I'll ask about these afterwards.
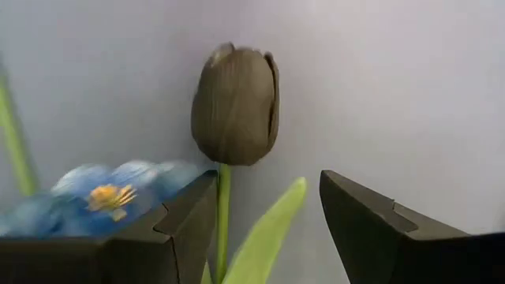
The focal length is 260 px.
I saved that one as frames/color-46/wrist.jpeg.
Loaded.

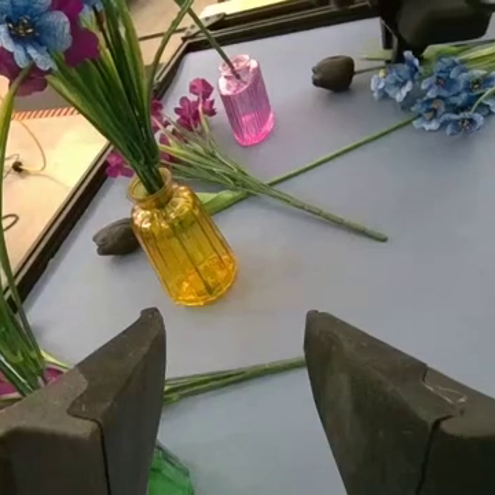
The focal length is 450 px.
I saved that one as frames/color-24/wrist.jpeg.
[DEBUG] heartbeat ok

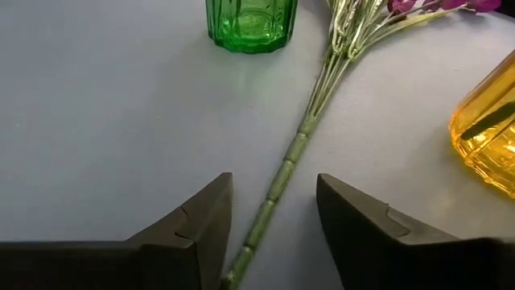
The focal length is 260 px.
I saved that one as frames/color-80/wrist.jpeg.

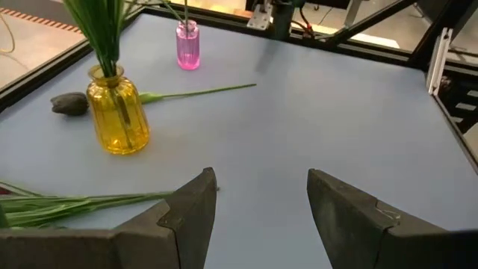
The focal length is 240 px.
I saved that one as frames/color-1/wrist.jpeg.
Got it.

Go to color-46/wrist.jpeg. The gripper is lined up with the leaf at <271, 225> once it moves 0.001 m left and 0.025 m down.
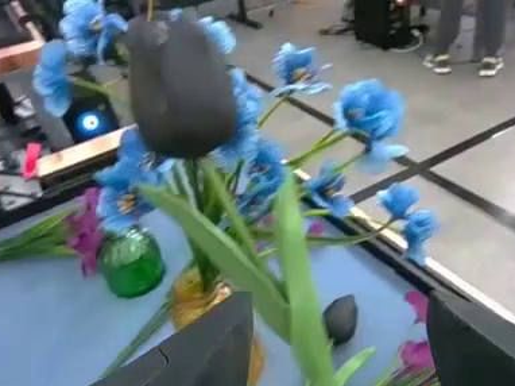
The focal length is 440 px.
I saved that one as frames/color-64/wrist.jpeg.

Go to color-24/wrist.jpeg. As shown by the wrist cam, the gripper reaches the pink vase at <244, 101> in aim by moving up.
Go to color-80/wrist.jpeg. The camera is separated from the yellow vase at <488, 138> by 0.110 m.
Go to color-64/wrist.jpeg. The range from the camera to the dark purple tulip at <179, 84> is 0.150 m.
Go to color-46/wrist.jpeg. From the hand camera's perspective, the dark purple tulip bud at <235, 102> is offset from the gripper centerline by 0.036 m up.
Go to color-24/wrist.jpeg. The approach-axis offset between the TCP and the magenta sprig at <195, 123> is 0.444 m.
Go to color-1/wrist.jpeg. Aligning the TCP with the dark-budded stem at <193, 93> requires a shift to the left.
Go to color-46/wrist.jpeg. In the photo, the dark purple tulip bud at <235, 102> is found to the left of the gripper.
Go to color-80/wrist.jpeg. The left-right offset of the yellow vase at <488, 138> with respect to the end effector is 0.089 m right.
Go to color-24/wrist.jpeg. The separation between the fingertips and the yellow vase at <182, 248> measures 0.224 m.
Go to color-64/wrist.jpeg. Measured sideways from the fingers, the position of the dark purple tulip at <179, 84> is 0.055 m left.
